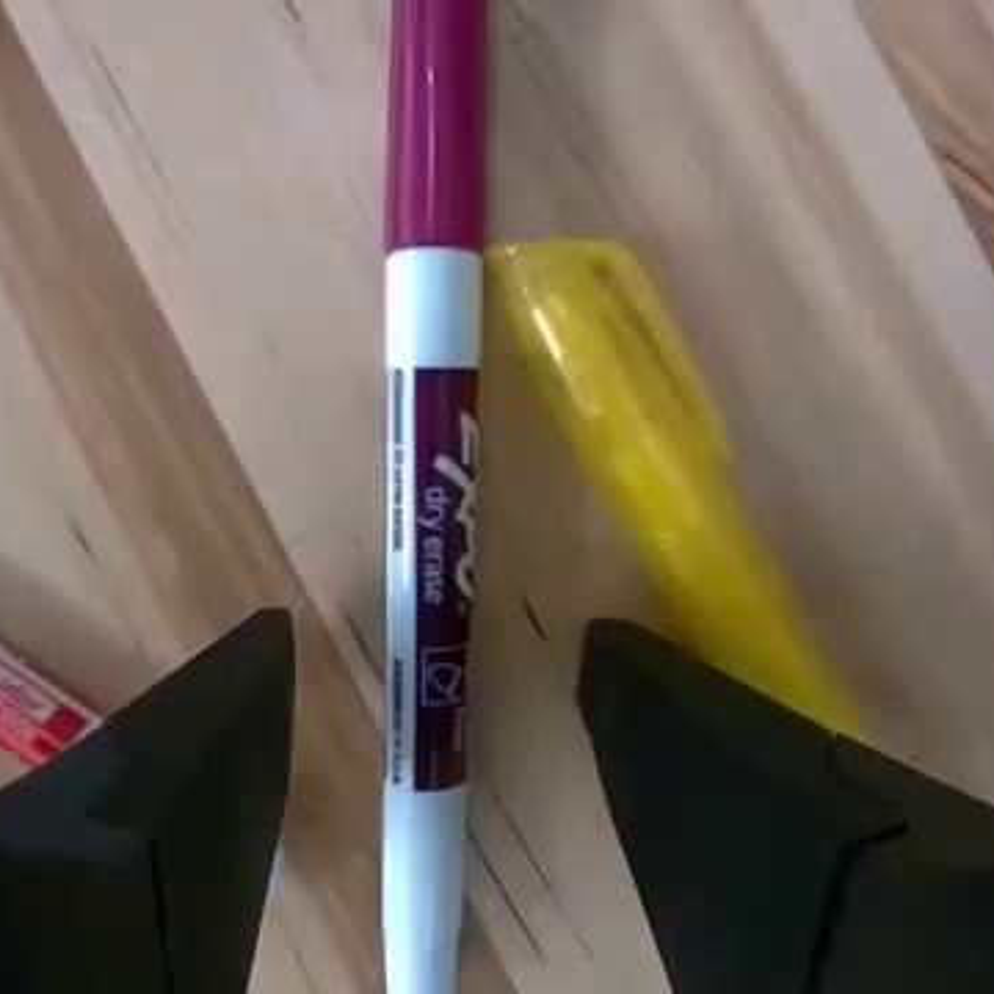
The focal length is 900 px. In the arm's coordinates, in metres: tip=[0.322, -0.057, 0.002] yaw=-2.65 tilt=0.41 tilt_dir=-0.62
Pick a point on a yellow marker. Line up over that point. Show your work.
Yellow marker: at (650, 468)
Where the gripper would land: (462, 661)
Offset right in the image ≈ 0.023 m
Offset up in the image ≈ 0.023 m
Image right, in the arm's axes = (cos(yaw), sin(yaw)) = (cos(-2.65), sin(-2.65)) = (-0.882, -0.472)
Image up, in the arm's axes = (-sin(yaw), cos(yaw)) = (0.472, -0.882)
Move = offset right × image right + offset up × image up = 0.023 × (-0.882, -0.472) + 0.023 × (0.472, -0.882) = (-0.009, -0.031) m
Target = tip + move = (0.322, -0.057) + (-0.009, -0.031) = (0.313, -0.088) m
Distance to move = √((-0.009)² + (-0.031)²) = 0.032 m
Lined up to begin with (within 0.02 m)? 0.032 ≥ 0.02, so no
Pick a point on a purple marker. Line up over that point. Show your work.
Purple marker: at (423, 468)
Where the gripper would land: (462, 661)
Offset right in the image ≈ -0.002 m
Offset up in the image ≈ 0.023 m
Image right, in the arm's axes = (cos(yaw), sin(yaw)) = (cos(-2.65), sin(-2.65)) = (-0.882, -0.472)
Image up, in the arm's axes = (-sin(yaw), cos(yaw)) = (0.472, -0.882)
Move = offset right × image right + offset up × image up = -0.002 × (-0.882, -0.472) + 0.023 × (0.472, -0.882) = (0.013, -0.019) m
Target = tip + move = (0.322, -0.057) + (0.013, -0.019) = (0.335, -0.076) m
Distance to move = √(0.013² + (-0.019)²) = 0.023 m
Lined up to begin with (within 0.02 m)? 0.023 ≥ 0.02, so no
